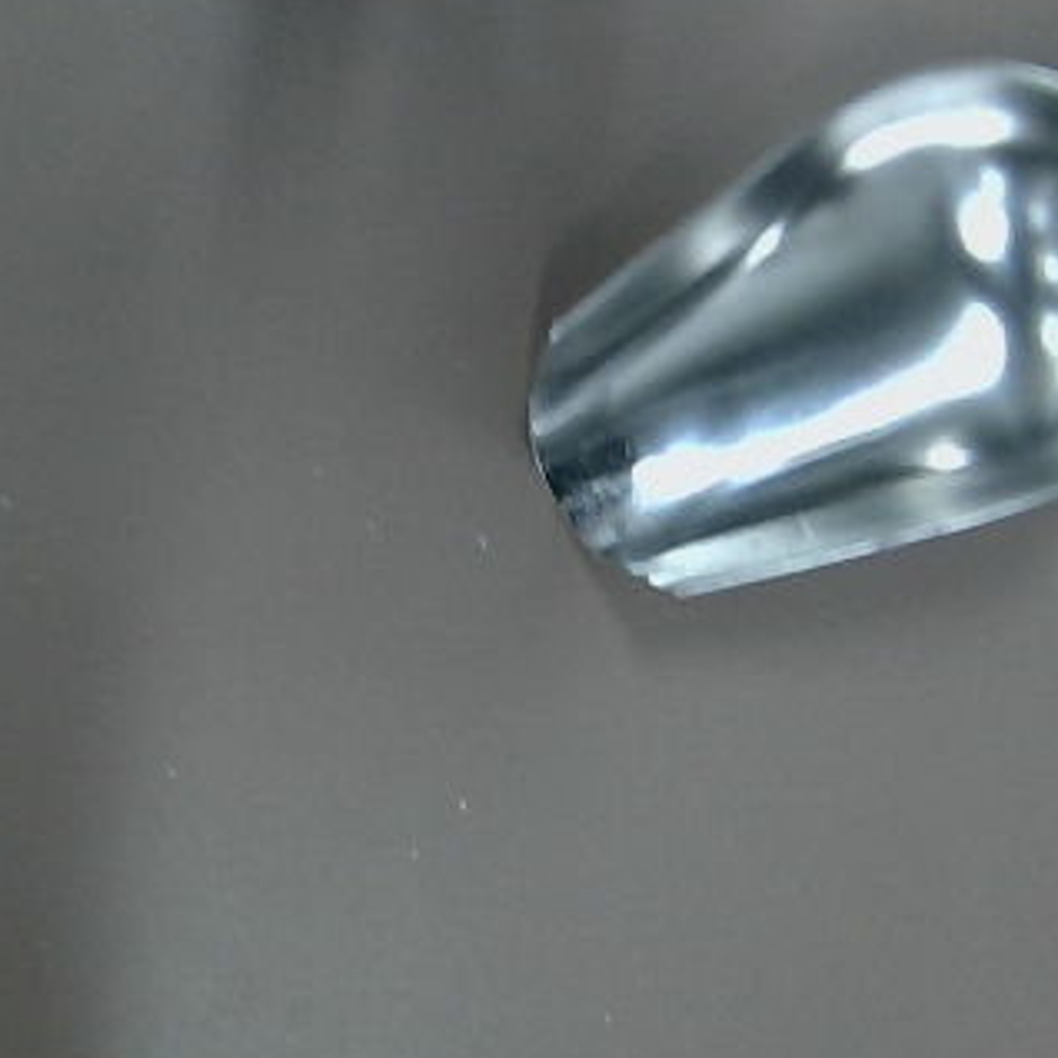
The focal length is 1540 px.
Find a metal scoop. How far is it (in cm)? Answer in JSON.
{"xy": [926, 324], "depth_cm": 35.7}
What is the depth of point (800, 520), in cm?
36.8
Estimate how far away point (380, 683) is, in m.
0.382
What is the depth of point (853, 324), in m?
0.359
